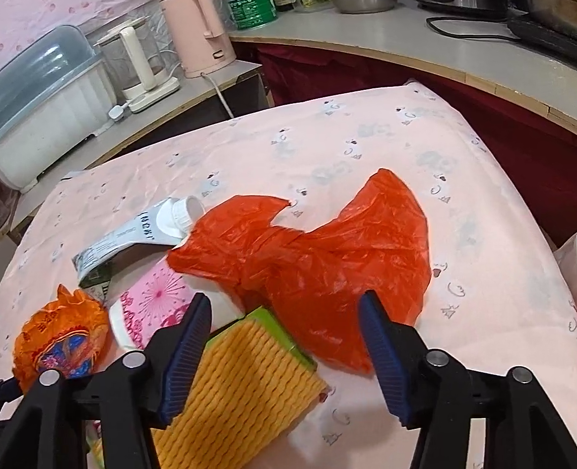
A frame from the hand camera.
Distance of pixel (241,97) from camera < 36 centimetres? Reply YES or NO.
NO
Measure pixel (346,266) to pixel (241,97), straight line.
Roughly 62.5 centimetres
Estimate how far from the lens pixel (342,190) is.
Roughly 25.5 centimetres
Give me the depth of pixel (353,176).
Roughly 26.2 centimetres
